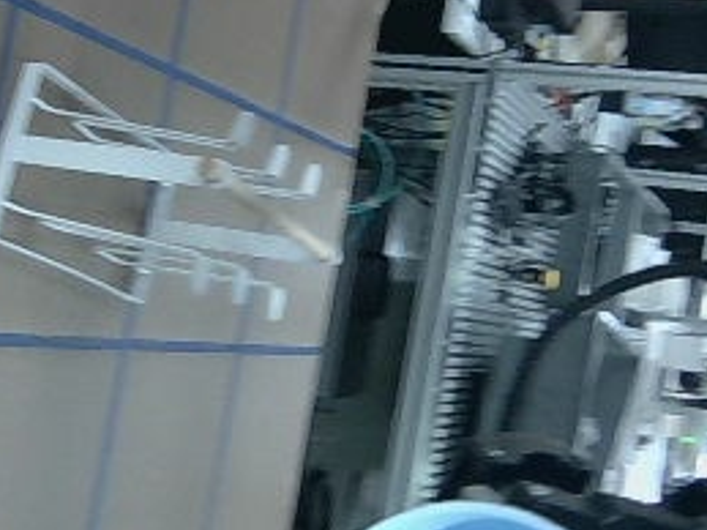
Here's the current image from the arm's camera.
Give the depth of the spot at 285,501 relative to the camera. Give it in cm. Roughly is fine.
148 cm
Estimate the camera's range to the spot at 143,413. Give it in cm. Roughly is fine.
113 cm
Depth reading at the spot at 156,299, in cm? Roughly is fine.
112 cm
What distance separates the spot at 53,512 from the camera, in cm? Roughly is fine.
101 cm
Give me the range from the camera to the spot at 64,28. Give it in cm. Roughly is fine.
92 cm
